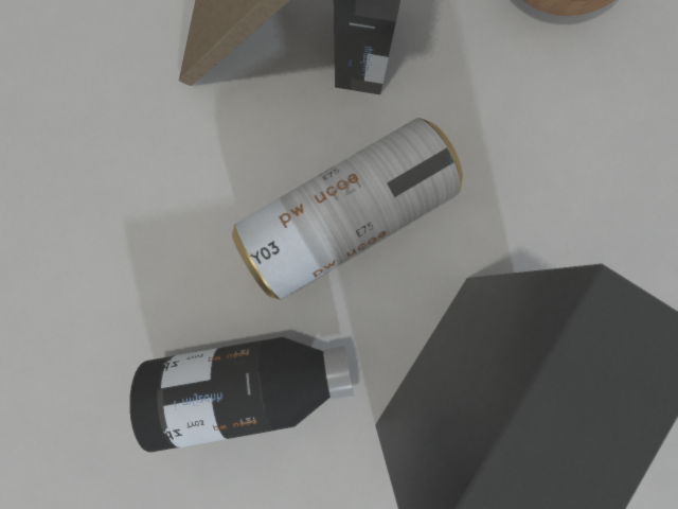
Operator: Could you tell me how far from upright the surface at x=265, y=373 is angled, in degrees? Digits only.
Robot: 67
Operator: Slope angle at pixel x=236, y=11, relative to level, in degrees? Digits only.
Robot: 53
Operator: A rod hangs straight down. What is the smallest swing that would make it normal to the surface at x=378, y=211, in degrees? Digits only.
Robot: 31
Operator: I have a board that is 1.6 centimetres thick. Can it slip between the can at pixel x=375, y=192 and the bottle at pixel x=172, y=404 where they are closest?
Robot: Yep.
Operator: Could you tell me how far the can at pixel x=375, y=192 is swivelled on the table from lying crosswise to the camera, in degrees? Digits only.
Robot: 31
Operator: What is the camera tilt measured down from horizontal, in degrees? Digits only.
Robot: 85
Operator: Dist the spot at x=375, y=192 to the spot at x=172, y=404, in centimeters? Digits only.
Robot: 15.7
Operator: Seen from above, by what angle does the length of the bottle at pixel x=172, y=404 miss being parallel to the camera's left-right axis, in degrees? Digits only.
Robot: 10
